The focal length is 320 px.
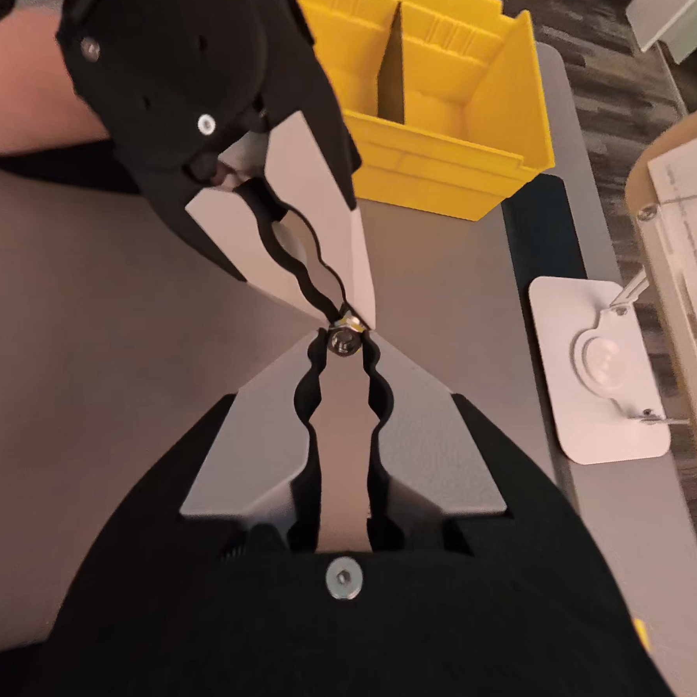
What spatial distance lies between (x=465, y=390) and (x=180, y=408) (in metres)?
0.276

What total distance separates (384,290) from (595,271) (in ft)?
1.030

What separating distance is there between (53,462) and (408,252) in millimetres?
374

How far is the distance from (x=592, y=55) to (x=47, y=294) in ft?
10.146

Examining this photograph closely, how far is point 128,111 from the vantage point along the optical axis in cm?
12.2

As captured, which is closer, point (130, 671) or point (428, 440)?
point (130, 671)

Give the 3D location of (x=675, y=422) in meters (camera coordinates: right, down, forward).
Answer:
(0.300, 0.069, 0.285)

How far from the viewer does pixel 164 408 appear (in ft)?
0.859

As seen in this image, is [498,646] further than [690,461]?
No

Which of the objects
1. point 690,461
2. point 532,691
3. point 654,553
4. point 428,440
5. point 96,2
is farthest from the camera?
point 690,461

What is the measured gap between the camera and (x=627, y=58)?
2153mm

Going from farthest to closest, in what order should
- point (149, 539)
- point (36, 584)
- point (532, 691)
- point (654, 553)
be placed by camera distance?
point (654, 553) → point (36, 584) → point (149, 539) → point (532, 691)

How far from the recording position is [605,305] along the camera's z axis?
0.413 m

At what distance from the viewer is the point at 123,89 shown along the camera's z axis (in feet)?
0.391

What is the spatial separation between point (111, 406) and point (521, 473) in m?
0.294

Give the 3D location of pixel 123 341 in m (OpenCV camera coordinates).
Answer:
(-0.190, -0.004, 0.268)

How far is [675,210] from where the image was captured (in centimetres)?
25.2

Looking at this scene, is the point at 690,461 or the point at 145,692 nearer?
the point at 145,692

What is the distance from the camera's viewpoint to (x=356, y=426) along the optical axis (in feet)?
0.972

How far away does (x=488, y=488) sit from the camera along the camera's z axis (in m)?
0.067

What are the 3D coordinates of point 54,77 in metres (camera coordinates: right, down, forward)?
(-0.178, -0.164, 0.198)

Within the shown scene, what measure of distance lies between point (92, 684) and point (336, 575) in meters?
0.033

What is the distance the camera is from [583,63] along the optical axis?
198.6 cm
